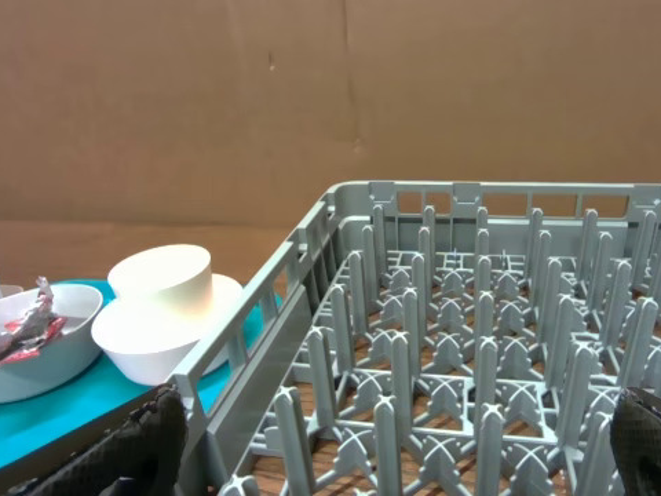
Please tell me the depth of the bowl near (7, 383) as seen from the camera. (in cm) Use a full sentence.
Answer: In camera coordinates, the bowl near (7, 383) has a depth of 32.5 centimetres.
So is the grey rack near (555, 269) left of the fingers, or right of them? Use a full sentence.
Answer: Compared with the jaws, the grey rack is off to the right.
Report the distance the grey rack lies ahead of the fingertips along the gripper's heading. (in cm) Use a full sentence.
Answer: Looking down the gripper's axis, the fingertips are behind the grey rack by 24.4 centimetres.
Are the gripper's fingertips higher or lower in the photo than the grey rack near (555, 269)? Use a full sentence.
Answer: In the photo, the gripper's fingertips appear lower than the grey rack near (555, 269).
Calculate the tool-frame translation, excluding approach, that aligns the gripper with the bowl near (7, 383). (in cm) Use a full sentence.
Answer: The sideways and vertical offset from the gripper's axis to the bowl near (7, 383) is 28.7 centimetres left and 15.5 centimetres down.
